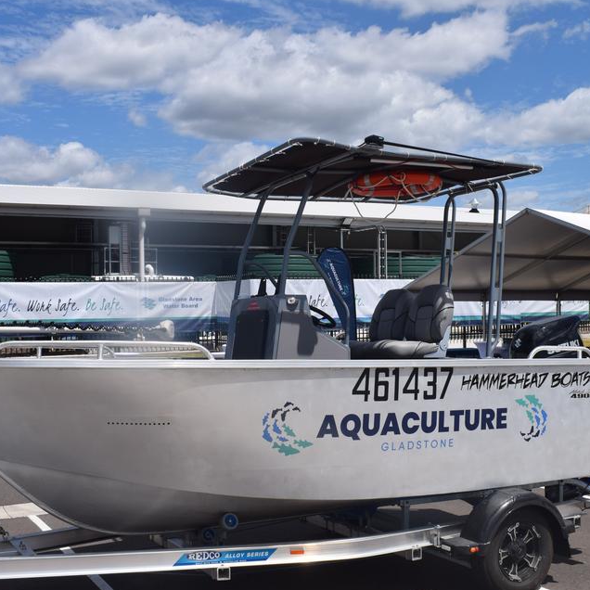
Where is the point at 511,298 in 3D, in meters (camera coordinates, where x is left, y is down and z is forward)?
(-3.20, 0.05, 12.27)

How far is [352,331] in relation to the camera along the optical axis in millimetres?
6897

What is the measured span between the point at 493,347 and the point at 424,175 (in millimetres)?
1318

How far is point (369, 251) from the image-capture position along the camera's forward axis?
41.2 meters

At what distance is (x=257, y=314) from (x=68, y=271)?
33709mm

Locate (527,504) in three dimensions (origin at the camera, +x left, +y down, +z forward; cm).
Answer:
(-141, 127, 503)

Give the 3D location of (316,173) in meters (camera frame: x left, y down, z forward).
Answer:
(-0.15, -0.82, 5.62)

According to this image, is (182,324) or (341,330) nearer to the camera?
(341,330)

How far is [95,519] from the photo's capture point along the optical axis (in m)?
4.40

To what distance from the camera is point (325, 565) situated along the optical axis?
585cm

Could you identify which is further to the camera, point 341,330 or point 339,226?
point 339,226

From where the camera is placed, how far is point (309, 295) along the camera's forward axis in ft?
77.7

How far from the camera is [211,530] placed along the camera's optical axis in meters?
4.65

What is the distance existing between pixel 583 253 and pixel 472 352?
3346 millimetres

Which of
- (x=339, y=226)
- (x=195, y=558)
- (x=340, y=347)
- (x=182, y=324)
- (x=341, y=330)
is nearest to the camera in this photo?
(x=195, y=558)

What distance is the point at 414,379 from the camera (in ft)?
15.5

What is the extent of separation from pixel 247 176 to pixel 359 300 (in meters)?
18.6

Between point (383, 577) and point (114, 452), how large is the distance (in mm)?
2287

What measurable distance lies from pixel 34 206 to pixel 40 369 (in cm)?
2640

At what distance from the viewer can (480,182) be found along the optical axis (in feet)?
20.6

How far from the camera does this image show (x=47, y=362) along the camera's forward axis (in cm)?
409

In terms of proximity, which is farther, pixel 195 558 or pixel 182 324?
pixel 182 324

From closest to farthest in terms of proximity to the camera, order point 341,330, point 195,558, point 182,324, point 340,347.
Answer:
point 195,558 < point 340,347 < point 341,330 < point 182,324
